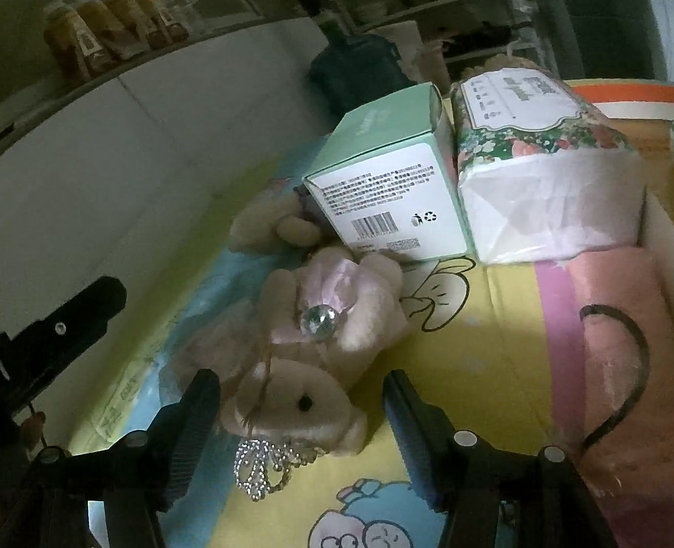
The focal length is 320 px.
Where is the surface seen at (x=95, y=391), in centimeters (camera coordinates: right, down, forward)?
(-24.0, 11.7, 23.8)

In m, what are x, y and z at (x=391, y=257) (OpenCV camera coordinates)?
(0.028, -0.009, 0.161)

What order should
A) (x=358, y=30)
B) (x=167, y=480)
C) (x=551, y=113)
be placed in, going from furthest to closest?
(x=358, y=30)
(x=551, y=113)
(x=167, y=480)

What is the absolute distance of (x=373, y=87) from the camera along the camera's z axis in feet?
2.632

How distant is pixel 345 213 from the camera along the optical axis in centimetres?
15.0

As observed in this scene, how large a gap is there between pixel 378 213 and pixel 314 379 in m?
0.079

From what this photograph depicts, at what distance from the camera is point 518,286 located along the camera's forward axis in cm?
13.0

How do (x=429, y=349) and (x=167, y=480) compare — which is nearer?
(x=167, y=480)

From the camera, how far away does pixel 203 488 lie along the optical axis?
4.66 inches

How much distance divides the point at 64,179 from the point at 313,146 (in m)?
0.316

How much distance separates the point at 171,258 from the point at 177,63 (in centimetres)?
35.2

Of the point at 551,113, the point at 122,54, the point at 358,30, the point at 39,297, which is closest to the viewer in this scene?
the point at 551,113

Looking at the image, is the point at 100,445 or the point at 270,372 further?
the point at 100,445

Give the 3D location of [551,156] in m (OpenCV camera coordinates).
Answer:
(0.075, -0.041, 0.088)

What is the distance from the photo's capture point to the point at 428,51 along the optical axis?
1.011 metres

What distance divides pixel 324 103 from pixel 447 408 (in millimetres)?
974

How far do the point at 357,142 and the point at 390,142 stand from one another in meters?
0.022

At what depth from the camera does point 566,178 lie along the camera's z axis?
9.2 cm

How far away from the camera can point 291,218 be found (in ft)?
0.711

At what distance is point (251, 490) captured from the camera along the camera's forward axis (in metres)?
0.111

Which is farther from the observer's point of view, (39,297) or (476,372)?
(39,297)

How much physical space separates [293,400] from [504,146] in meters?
0.119

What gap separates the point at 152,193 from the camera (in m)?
0.366
